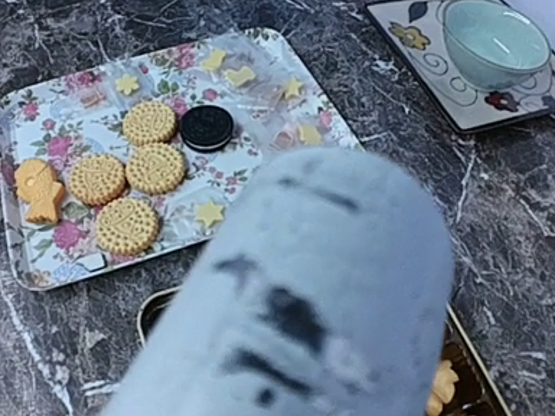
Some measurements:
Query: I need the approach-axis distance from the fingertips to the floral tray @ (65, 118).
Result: 329 millimeters
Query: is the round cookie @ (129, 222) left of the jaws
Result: Yes
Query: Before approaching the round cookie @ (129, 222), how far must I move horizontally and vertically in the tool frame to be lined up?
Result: 114 millimeters left; 119 millimeters down
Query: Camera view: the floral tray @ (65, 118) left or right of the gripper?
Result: Left
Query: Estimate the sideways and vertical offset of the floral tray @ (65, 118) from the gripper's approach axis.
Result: 200 millimeters left; 78 millimeters down
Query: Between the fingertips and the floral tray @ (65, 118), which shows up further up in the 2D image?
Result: The floral tray @ (65, 118)
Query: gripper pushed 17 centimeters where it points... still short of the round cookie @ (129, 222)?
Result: Yes
